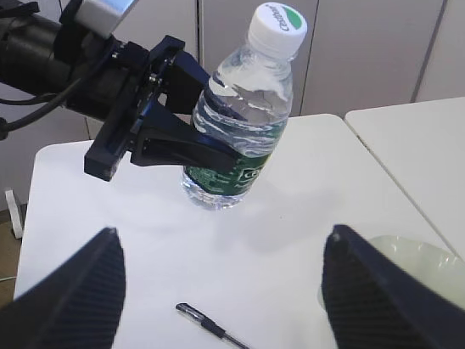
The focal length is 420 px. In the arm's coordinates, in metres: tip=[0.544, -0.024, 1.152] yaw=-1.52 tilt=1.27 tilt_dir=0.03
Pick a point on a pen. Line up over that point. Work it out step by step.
Pen: at (226, 334)
Going straight down, the gripper lands: below the picture
Offset right in the picture ≈ 0.035 m
Offset up in the picture ≈ 0.153 m
Picture right, in the arm's axes = (cos(yaw), sin(yaw)) = (cos(-1.52), sin(-1.52)) = (0.051, -0.999)
Picture up, in the arm's axes = (-sin(yaw), cos(yaw)) = (0.999, 0.051)
Move = offset right * picture right + offset up * picture up = 0.035 * (0.051, -0.999) + 0.153 * (0.999, 0.051) = (0.155, -0.027) m
Goal = tip + move = (0.544, -0.024) + (0.155, -0.027) = (0.699, -0.051) m
Distance to move = sqrt(0.155^2 + (-0.027)^2) = 0.157 m
Lined up to begin with (within 0.02 m)? 0.157 >= 0.02, so no
